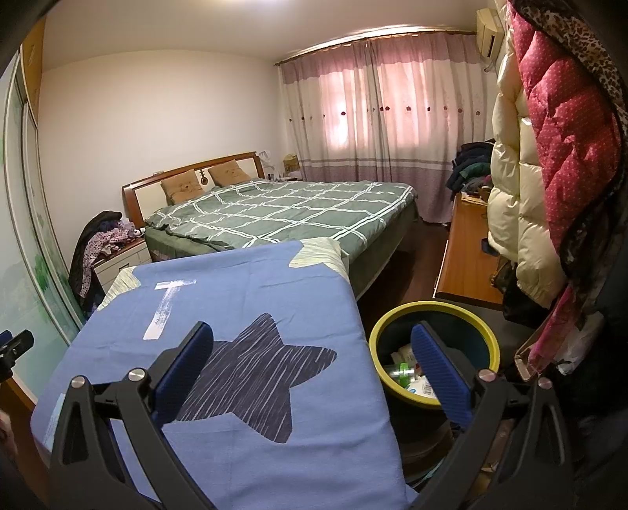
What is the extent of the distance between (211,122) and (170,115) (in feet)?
1.918

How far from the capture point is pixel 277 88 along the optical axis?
10.555ft

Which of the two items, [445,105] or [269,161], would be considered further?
[269,161]

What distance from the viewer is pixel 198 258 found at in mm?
576

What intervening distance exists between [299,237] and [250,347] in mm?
873

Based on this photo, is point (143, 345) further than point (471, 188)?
No

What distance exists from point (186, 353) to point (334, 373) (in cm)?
23.0

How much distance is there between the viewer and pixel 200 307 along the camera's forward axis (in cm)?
42.5

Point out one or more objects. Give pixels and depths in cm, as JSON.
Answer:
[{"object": "wooden desk", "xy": [467, 254], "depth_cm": 83.6}, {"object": "yellow-rimmed dark bin", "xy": [433, 314], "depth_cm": 43.2}, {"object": "green cap", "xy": [402, 368], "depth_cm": 39.4}, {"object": "blue cloth", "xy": [243, 306], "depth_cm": 41.7}]

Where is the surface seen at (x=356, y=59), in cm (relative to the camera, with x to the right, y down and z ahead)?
(61.8, -266.6, 238.4)

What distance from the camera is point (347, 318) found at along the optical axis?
0.365 meters

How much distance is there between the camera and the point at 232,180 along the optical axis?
2.722 m

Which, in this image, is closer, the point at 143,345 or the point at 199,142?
the point at 143,345

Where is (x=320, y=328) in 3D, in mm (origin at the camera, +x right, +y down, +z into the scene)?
(15, 107, 351)

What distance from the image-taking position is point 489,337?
1.058 ft

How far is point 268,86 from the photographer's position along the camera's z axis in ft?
10.055

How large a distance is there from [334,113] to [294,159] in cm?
98.8

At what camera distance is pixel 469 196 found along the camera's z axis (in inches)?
64.85
